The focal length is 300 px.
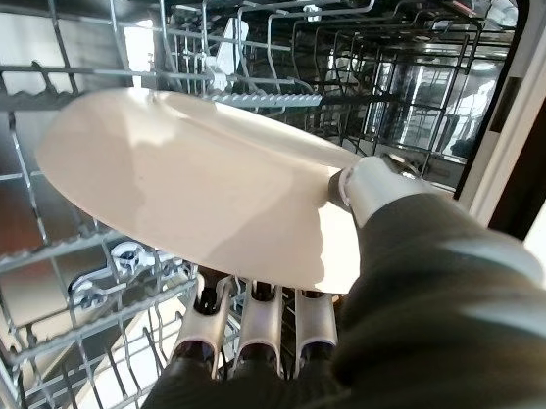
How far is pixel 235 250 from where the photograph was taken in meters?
0.110

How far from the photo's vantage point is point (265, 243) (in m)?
0.111

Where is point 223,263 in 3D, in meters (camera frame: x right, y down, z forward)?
(-0.018, 0.022, 0.110)

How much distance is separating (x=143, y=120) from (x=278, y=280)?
0.266 ft

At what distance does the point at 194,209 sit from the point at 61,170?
0.189 feet

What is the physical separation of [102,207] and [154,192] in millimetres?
20

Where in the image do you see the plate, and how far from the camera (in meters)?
[200,181], 0.111 meters

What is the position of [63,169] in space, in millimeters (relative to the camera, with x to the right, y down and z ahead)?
(-81, -13, 122)

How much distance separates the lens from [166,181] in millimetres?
112

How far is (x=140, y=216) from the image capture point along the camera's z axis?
110mm

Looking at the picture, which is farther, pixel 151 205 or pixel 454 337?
pixel 151 205

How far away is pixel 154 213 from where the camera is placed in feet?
0.361

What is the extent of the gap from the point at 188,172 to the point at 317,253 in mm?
57

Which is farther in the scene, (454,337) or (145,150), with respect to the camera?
(145,150)

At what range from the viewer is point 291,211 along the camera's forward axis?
0.370ft

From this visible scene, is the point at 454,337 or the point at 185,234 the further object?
the point at 185,234

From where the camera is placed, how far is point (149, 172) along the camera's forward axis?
0.113 metres

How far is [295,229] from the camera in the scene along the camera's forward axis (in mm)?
113
